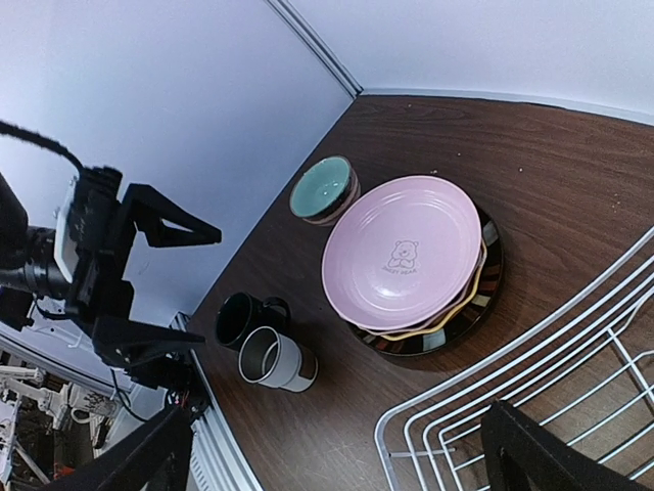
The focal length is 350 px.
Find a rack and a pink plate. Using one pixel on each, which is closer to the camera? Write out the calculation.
Rack: at (577, 372), depth ≈ 25.8 cm
Pink plate: at (401, 255), depth ≈ 40.5 cm
Compare the depths: 25.8 < 40.5
Closer: rack
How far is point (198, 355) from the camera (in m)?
0.656
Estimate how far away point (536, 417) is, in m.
0.262
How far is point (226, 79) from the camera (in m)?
0.673
